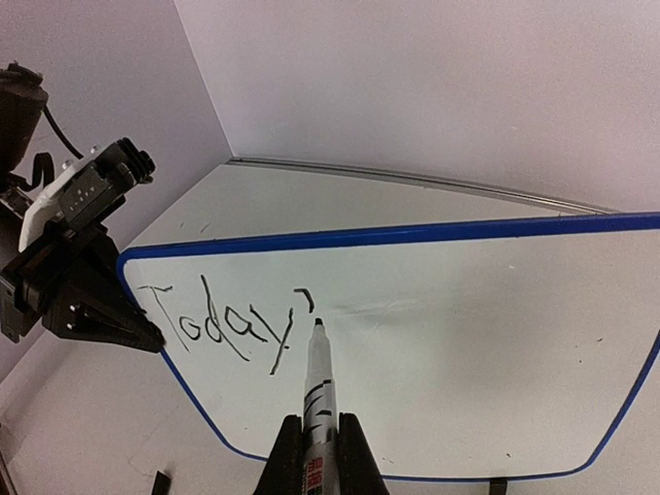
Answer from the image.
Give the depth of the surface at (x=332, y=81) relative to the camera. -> 54.4 centimeters
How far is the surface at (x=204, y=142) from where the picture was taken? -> 75.2 centimeters
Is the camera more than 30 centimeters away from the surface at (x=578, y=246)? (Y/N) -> N
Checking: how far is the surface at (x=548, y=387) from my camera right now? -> 15.9 centimeters
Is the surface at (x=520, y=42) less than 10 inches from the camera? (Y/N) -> N
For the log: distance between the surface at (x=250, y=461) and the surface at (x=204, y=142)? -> 78.2 centimeters
